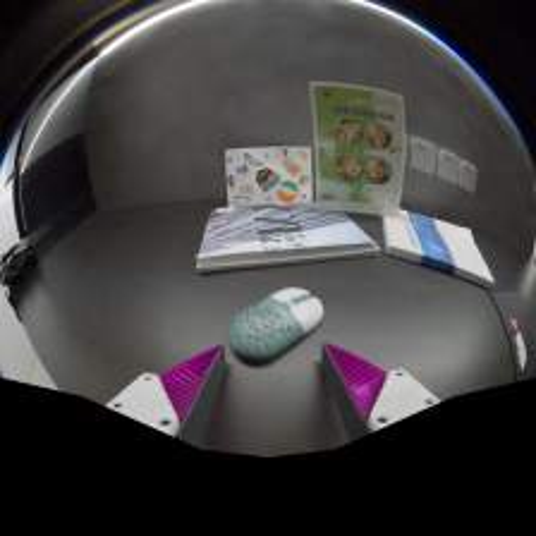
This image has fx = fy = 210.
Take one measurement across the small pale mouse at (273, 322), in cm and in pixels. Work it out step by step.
Actual span ≈ 5.5 cm
Edge pixels: (260, 302), (290, 346)
Span in the image = √((290 − 260)² + (346 − 302)²) = 53 px
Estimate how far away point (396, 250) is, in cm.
31.9
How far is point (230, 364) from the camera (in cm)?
18.8
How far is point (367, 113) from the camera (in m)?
0.309
